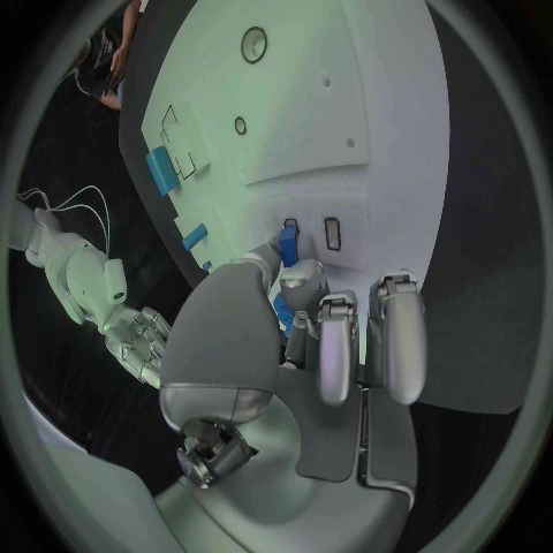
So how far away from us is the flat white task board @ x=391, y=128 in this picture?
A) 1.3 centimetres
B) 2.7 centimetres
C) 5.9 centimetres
C) 5.9 centimetres
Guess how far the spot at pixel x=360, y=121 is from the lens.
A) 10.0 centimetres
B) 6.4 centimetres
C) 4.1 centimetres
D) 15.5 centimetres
B) 6.4 centimetres
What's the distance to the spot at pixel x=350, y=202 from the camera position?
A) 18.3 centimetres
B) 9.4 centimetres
B) 9.4 centimetres
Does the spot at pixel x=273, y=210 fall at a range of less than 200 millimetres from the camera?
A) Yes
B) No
A) Yes
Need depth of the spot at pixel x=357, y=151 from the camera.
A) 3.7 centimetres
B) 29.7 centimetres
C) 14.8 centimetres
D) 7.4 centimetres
D) 7.4 centimetres
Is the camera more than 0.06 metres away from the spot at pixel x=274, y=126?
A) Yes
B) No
A) Yes
